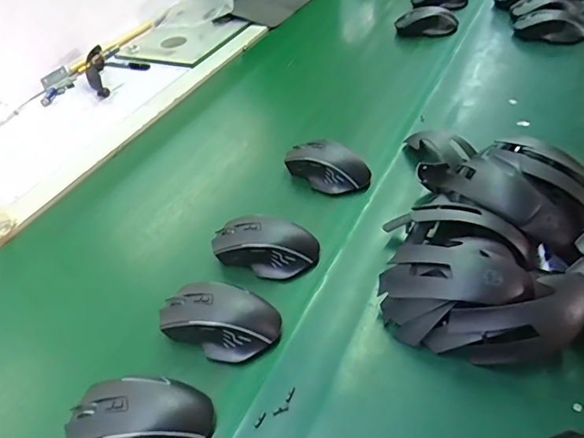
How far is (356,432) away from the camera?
0.385 meters

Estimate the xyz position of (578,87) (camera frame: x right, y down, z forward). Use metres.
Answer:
(0.448, -0.206, 0.744)

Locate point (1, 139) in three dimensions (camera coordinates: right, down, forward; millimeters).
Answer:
(-474, -129, 780)

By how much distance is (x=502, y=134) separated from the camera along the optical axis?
713 millimetres

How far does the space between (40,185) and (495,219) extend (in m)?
0.598

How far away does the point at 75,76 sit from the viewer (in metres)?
0.934

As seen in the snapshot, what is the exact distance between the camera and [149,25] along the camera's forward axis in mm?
1083

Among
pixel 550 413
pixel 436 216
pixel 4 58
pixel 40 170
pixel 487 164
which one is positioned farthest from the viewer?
pixel 4 58

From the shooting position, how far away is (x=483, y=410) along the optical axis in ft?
1.271

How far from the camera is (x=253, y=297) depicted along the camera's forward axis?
45.9 centimetres

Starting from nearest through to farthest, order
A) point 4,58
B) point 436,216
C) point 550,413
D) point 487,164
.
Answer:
point 550,413, point 436,216, point 487,164, point 4,58

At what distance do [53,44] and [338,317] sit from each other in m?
0.817

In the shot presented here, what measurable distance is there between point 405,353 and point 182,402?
19.5 cm

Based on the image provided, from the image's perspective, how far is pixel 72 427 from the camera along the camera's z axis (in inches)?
15.36

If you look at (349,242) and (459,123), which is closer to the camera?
(349,242)

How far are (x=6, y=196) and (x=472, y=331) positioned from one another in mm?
623

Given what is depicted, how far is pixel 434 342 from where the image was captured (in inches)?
16.36

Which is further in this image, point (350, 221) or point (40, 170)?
point (40, 170)

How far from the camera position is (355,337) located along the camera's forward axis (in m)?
0.443

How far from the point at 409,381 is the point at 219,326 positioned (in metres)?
0.173

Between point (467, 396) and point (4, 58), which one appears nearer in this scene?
point (467, 396)

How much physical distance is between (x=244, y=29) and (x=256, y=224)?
2.143ft

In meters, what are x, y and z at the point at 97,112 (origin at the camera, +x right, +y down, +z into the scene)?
(-0.338, -0.186, 0.830)
